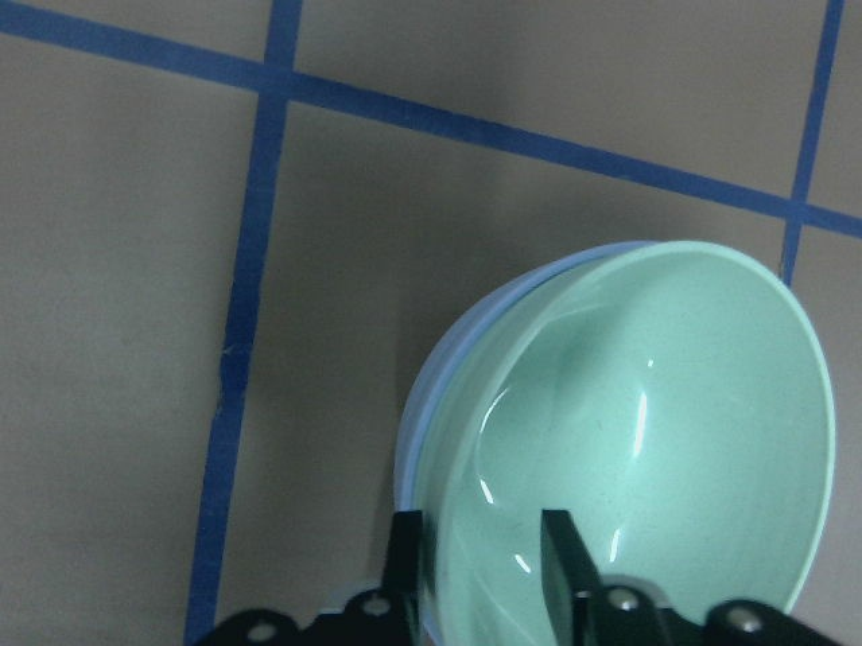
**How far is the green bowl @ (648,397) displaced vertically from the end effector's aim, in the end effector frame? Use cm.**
up: 1.9 centimeters

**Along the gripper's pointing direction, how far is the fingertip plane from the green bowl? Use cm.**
9.1 centimeters

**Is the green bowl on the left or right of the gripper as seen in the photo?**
right

